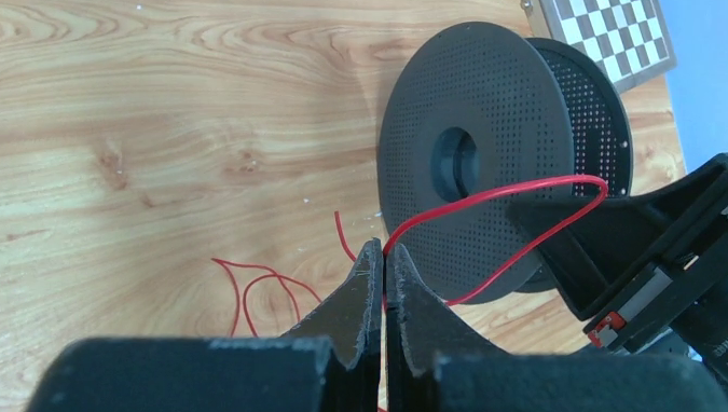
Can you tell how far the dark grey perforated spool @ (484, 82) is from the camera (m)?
0.313m
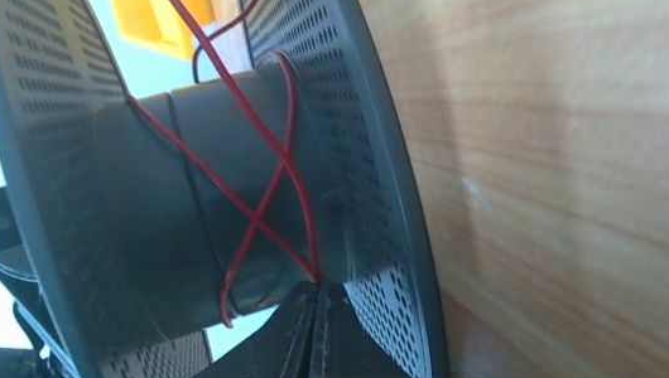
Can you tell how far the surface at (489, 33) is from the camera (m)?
0.062m
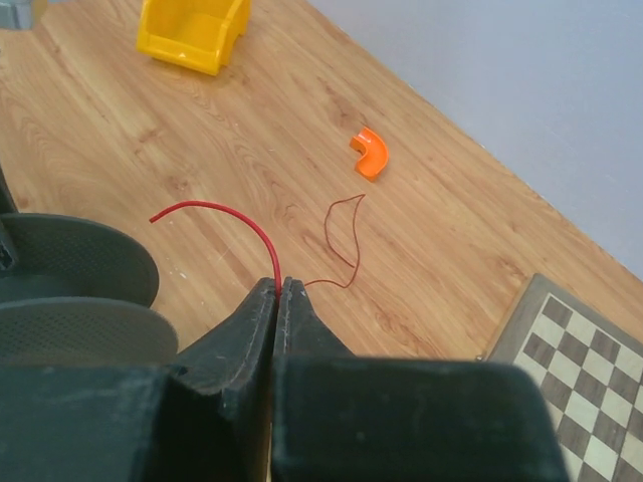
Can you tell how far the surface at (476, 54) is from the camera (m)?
0.625m
